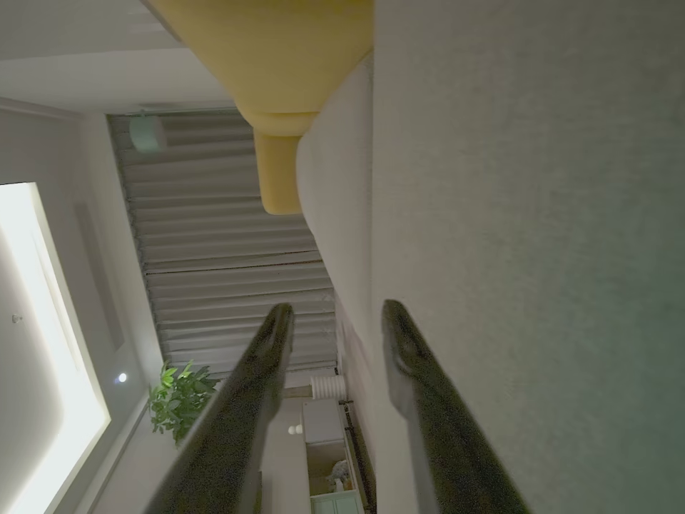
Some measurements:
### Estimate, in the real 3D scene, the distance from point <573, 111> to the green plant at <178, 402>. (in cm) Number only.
362.5

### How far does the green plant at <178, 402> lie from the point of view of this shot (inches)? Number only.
121.1

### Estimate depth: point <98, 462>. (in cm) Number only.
289.0

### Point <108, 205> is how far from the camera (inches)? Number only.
134.7

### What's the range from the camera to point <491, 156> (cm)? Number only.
16.5

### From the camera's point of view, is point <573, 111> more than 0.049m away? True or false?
true

